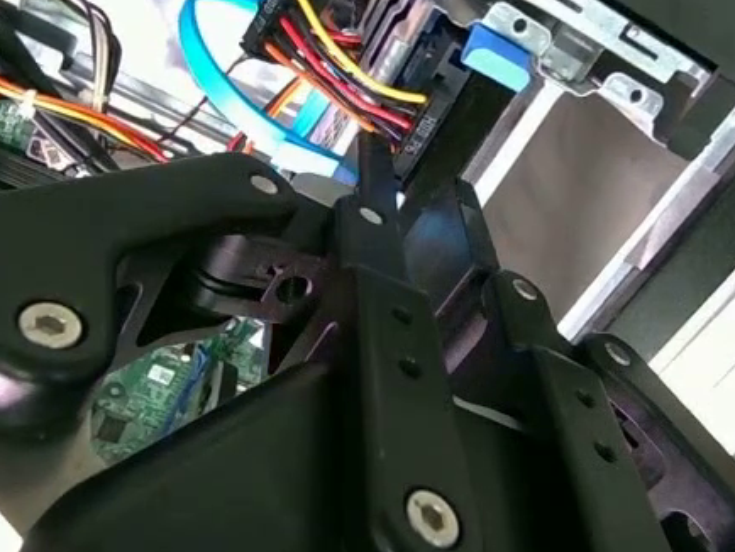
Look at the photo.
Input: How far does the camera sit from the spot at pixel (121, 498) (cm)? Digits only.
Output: 6.2
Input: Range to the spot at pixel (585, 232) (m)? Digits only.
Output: 0.239
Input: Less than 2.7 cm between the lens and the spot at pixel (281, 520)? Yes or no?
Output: no
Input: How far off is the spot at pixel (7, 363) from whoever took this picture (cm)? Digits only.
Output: 6.3
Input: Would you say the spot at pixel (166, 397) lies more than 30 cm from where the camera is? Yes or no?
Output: yes
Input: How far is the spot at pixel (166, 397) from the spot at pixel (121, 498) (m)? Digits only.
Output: 0.358
